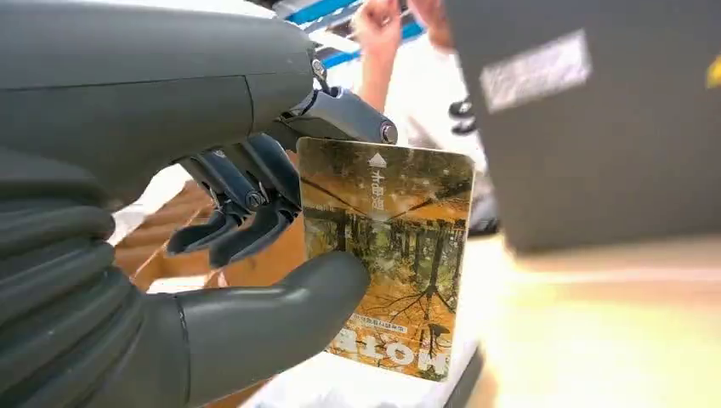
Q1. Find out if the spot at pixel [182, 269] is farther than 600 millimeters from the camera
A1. No.

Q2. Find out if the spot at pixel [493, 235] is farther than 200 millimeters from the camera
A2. Yes.

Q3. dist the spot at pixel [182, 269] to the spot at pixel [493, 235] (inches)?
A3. ~11.6 inches.

